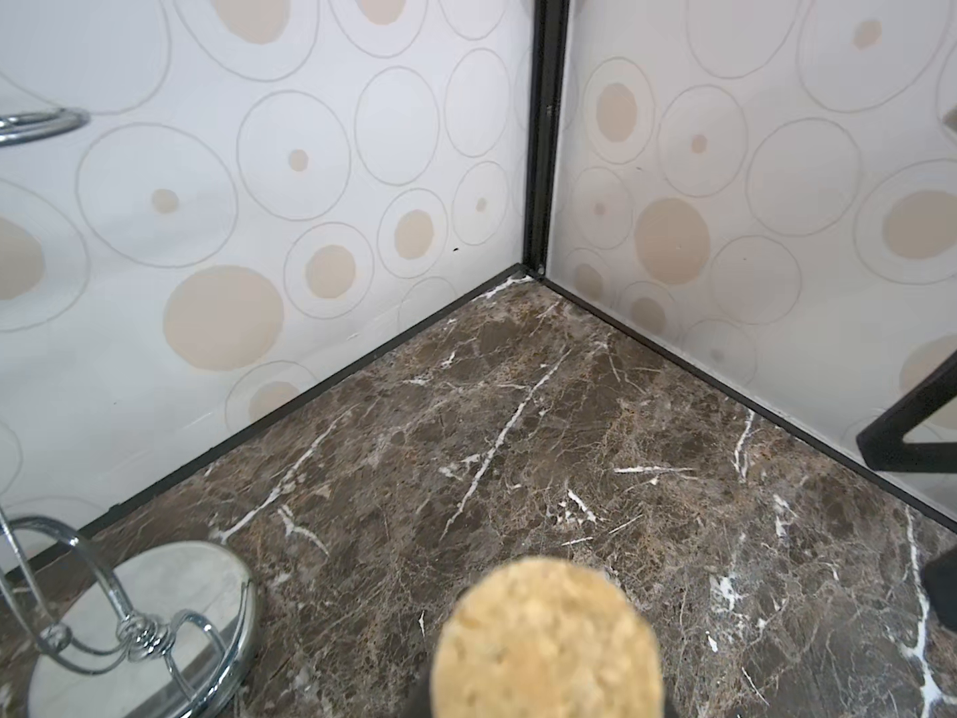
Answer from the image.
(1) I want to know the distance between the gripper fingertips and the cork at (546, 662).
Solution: About 3.6 cm from the cork at (546, 662).
